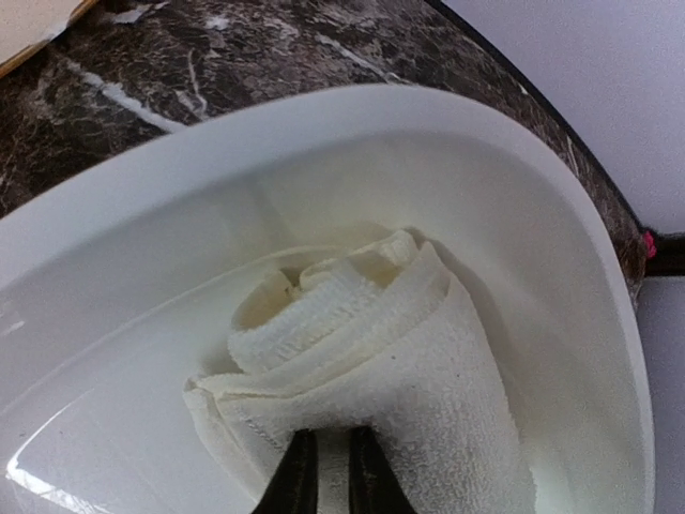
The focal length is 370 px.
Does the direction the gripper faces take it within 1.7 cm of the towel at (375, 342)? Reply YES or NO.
NO
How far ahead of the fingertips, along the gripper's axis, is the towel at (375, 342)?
0.7 cm more.
